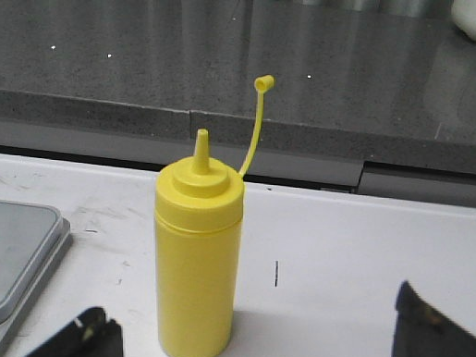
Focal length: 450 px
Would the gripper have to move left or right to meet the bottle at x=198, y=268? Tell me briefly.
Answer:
Left, that's it.
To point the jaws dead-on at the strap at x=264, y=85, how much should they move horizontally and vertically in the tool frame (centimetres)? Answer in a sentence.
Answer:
Adjust 0.8 centimetres right and 4.2 centimetres up.
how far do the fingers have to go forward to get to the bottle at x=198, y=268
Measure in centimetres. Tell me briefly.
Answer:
Estimated 18.1 centimetres.
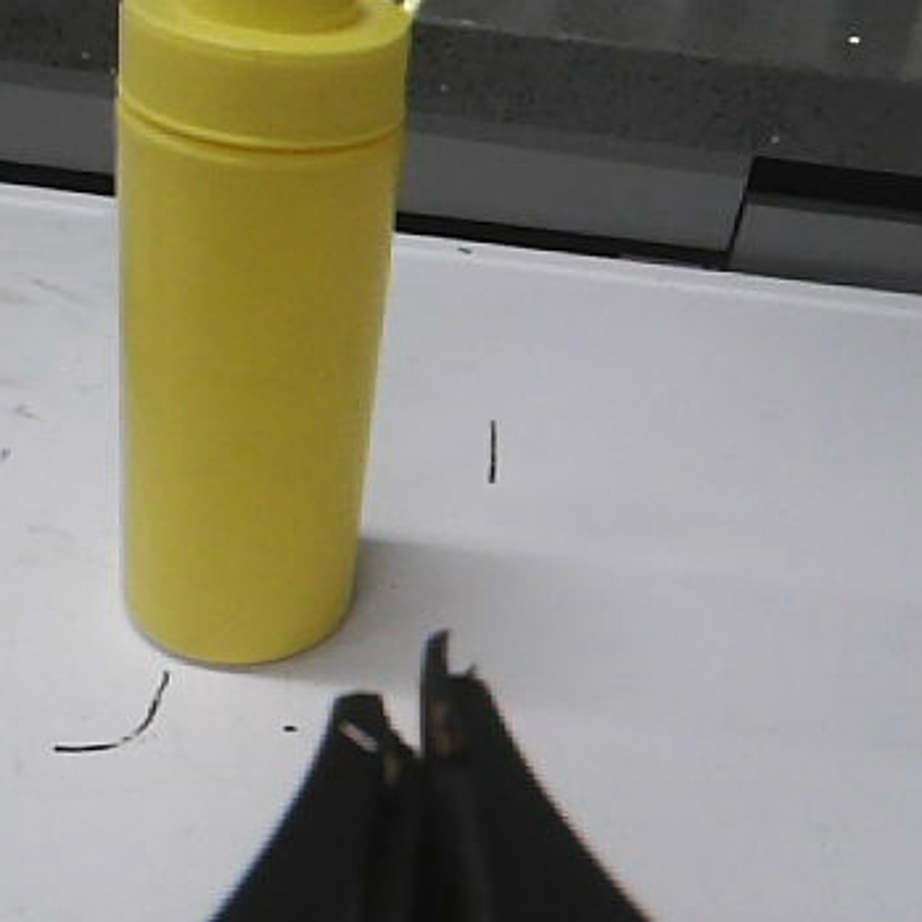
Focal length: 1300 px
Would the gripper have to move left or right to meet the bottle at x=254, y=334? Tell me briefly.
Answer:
Left, that's it.
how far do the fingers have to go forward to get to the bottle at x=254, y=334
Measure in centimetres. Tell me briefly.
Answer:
Estimated 17.4 centimetres.
